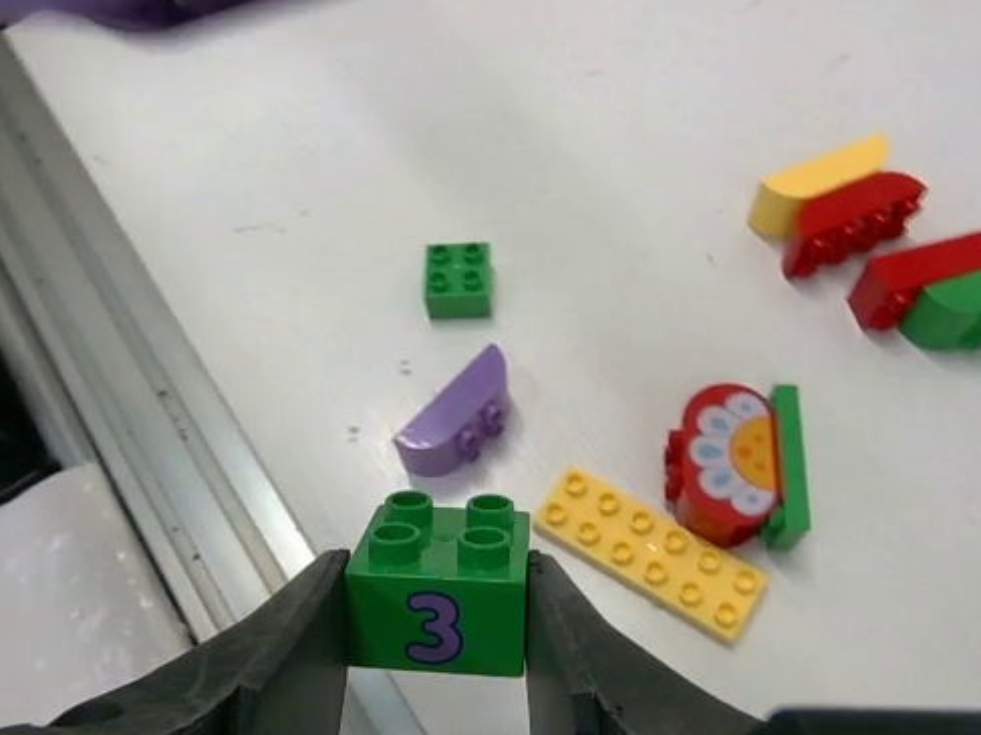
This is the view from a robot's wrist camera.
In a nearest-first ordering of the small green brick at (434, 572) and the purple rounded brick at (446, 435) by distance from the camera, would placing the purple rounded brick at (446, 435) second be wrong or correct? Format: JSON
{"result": "correct"}
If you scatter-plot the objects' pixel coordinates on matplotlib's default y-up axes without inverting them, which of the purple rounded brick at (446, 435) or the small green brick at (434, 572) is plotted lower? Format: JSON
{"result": "the purple rounded brick"}
